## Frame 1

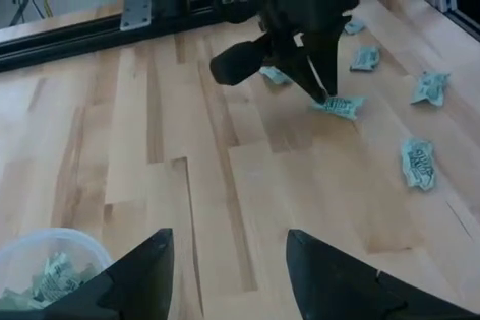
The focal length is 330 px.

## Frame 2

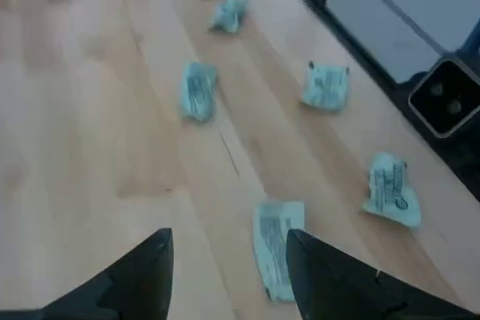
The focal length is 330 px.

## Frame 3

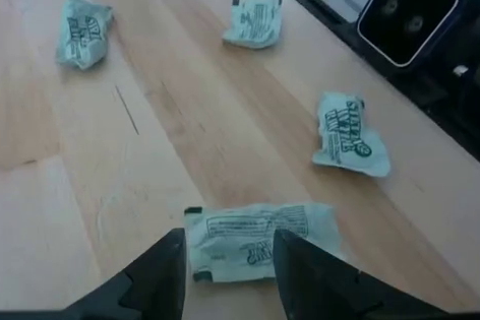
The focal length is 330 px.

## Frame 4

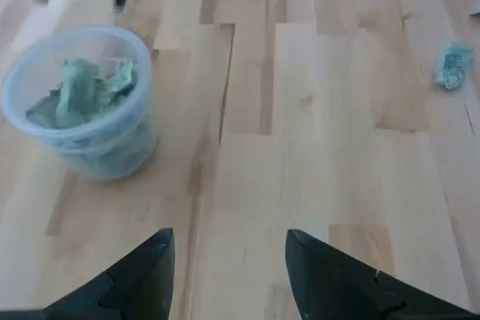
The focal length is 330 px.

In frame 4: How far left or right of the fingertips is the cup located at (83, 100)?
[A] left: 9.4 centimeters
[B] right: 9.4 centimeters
[A] left: 9.4 centimeters
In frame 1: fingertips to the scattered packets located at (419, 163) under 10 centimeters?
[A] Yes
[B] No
[B] No
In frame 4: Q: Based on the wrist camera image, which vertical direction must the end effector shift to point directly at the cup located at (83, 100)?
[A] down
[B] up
[B] up
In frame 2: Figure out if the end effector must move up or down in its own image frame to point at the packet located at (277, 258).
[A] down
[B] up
[A] down
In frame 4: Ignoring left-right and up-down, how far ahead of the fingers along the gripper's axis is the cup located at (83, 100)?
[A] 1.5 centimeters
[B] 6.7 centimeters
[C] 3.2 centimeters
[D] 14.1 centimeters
[D] 14.1 centimeters
